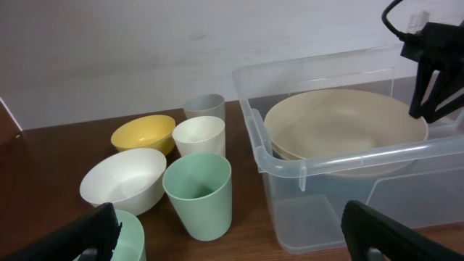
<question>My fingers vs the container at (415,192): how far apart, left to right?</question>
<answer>That's 16.0 centimeters to the right.</answer>
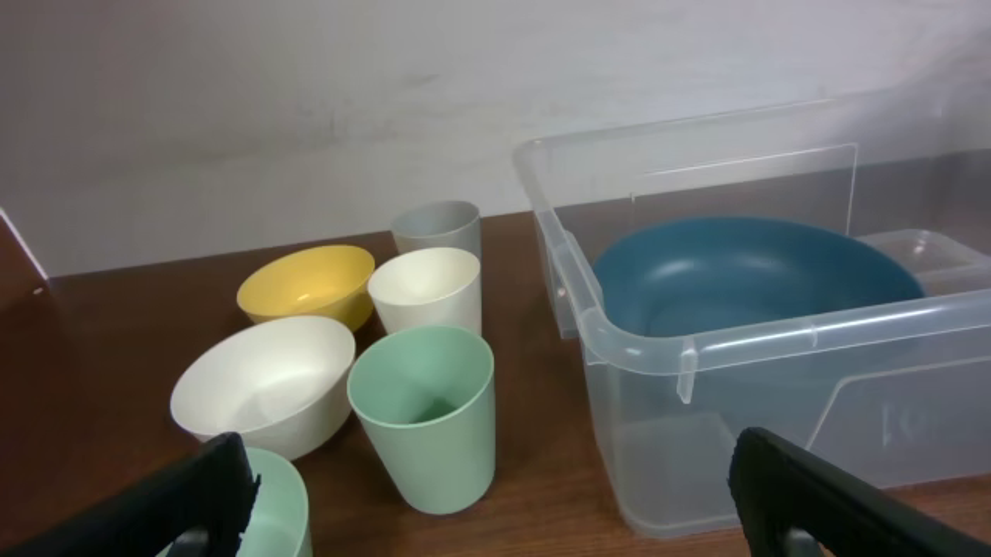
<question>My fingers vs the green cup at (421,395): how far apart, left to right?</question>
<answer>That's 4.5 centimeters to the left.</answer>
